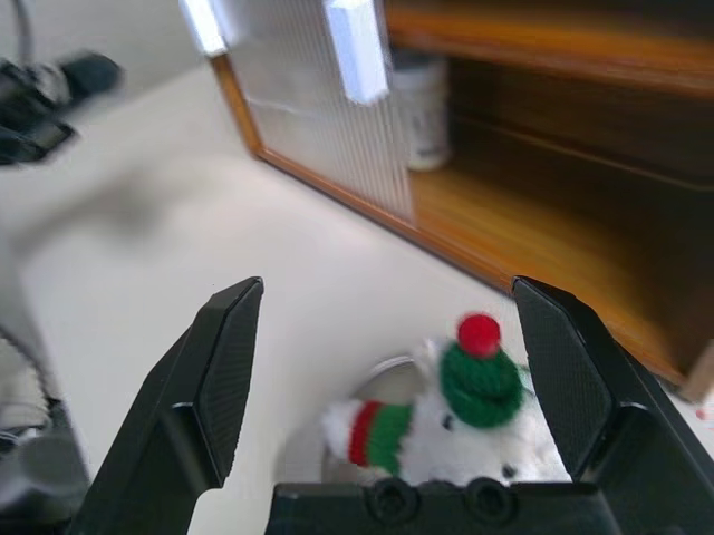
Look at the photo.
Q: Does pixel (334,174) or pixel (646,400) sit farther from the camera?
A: The more distant is pixel (334,174).
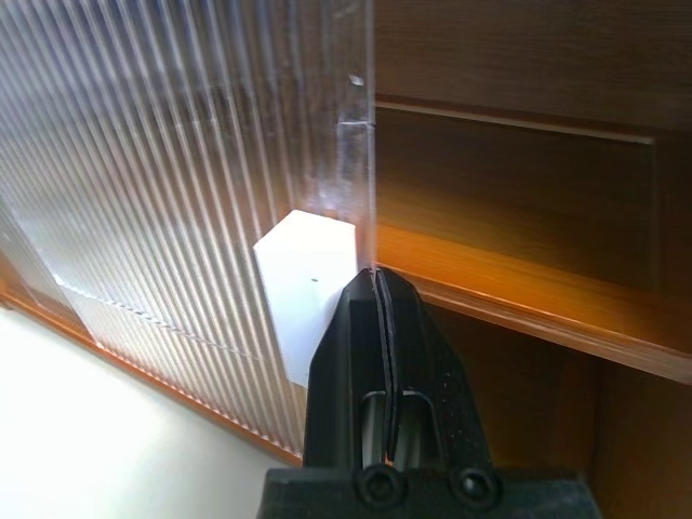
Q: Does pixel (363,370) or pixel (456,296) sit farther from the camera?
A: The more distant is pixel (456,296).
